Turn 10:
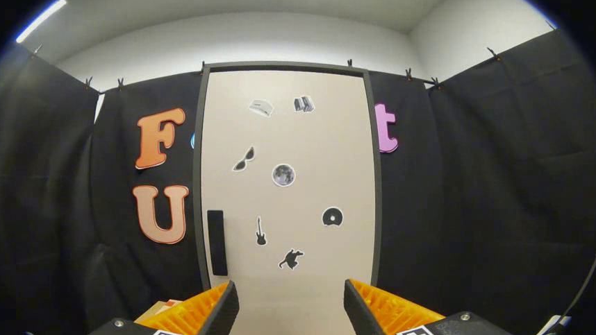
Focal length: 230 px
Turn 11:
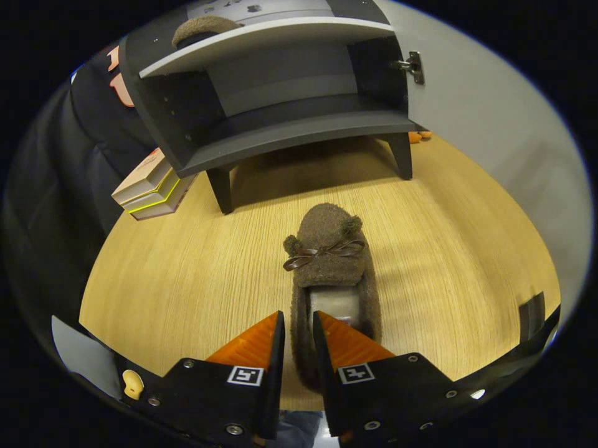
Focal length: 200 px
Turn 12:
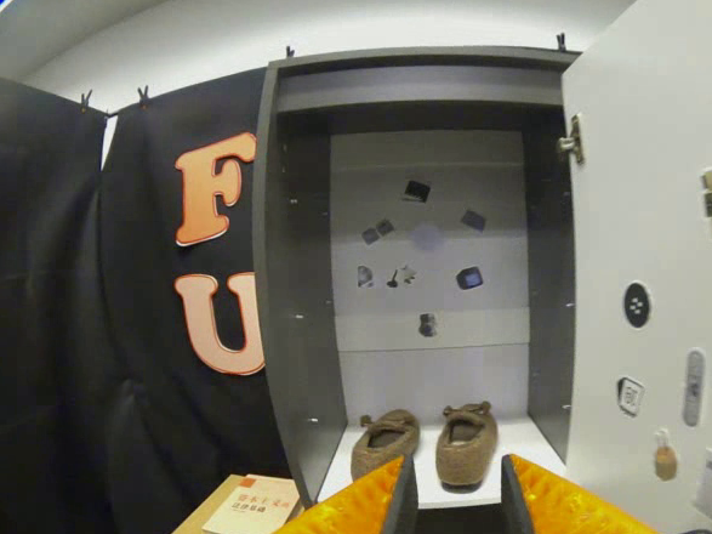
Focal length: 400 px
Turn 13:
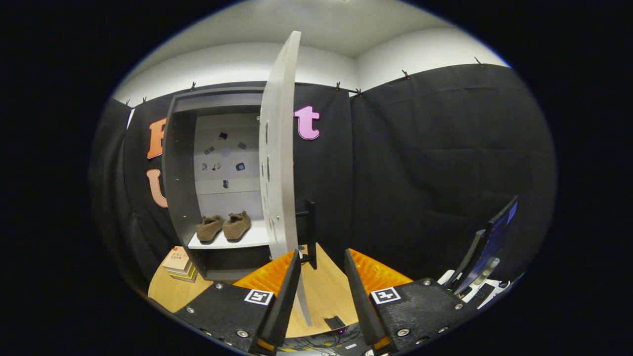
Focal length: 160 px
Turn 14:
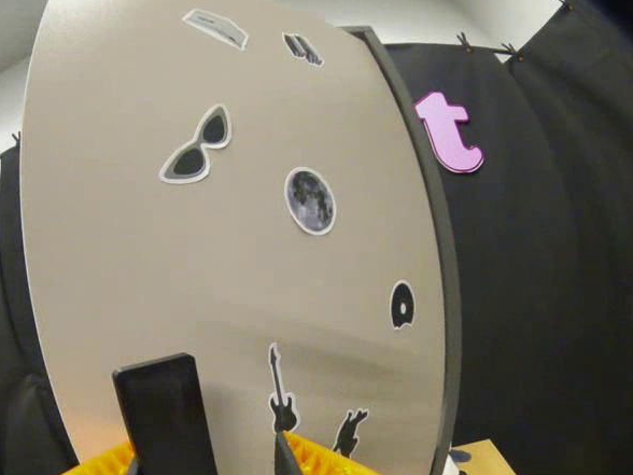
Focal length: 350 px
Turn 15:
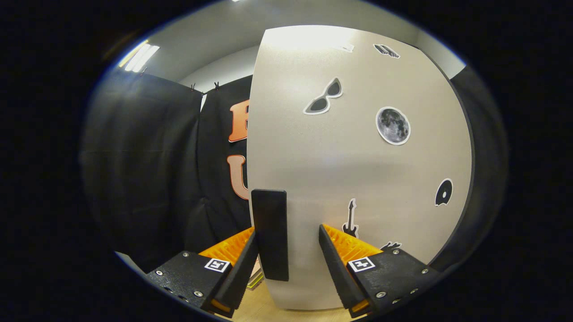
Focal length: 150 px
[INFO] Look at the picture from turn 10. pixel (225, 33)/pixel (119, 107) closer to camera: Pixel (119, 107).
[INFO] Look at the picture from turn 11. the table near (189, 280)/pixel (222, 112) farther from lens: Pixel (222, 112).
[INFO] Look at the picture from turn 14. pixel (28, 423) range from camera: 652 mm.
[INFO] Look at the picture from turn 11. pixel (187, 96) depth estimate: 254 mm.
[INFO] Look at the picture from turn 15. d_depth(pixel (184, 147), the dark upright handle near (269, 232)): 628 mm.
